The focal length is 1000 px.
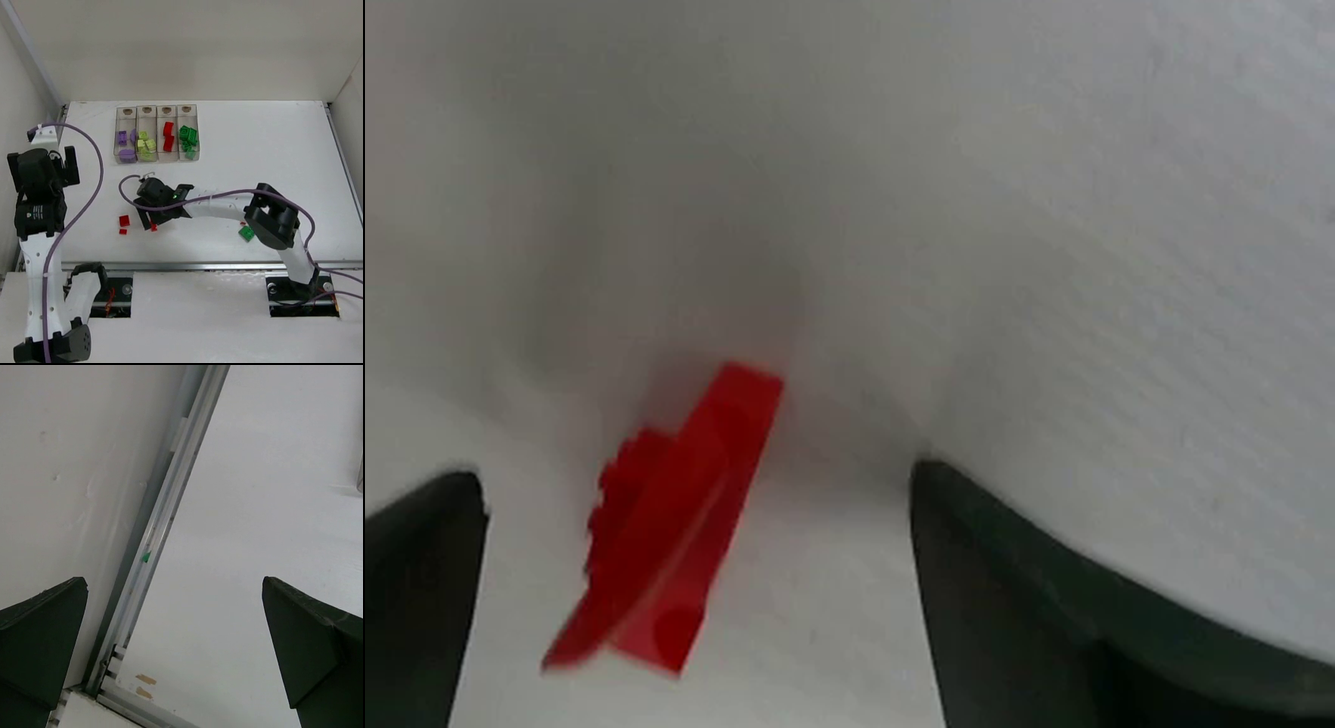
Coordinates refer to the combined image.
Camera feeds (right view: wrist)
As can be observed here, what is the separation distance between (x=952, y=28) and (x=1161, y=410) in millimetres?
60

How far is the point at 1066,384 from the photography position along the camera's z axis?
0.146 m

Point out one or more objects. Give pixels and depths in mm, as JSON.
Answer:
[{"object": "red lego", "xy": [671, 552], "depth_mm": 130}]

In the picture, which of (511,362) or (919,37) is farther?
(511,362)

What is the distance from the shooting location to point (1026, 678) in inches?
3.80

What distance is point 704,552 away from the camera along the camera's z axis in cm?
14.6

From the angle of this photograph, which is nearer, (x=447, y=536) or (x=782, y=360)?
(x=447, y=536)

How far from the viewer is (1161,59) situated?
0.129 meters

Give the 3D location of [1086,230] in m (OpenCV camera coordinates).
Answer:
(0.031, -0.018, 0.138)

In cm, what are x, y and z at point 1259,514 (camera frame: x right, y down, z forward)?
(5.8, 2.1, 15.0)

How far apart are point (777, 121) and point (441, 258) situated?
2.30 inches

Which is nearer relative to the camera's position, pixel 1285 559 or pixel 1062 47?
pixel 1062 47

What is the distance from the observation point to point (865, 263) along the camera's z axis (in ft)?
0.470

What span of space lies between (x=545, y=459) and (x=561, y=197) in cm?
4.4

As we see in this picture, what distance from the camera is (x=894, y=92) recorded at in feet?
0.441

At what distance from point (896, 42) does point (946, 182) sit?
2.0 cm

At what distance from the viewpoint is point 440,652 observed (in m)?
0.119

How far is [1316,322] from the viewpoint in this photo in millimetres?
139
